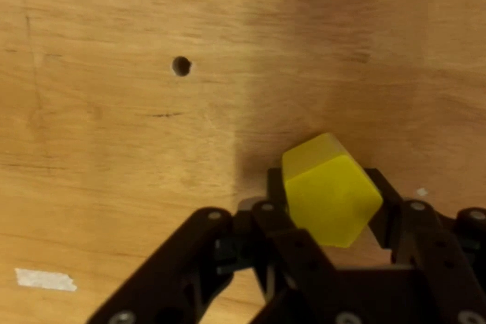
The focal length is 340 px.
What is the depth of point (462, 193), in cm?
17.0
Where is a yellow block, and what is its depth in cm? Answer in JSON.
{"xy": [334, 200], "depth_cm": 13.9}
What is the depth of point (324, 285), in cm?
7.8
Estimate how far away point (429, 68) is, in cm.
15.6
